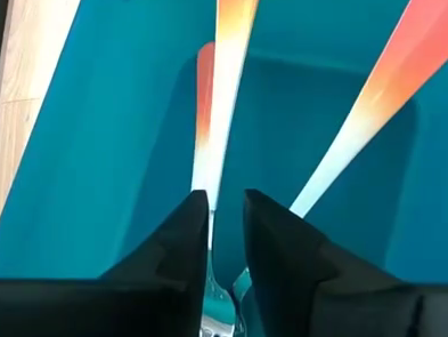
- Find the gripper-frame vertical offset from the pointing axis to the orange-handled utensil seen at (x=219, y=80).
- 3.3cm up
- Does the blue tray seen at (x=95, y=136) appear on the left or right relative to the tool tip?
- Left
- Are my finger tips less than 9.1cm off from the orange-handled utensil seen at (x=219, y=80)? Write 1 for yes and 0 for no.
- 1
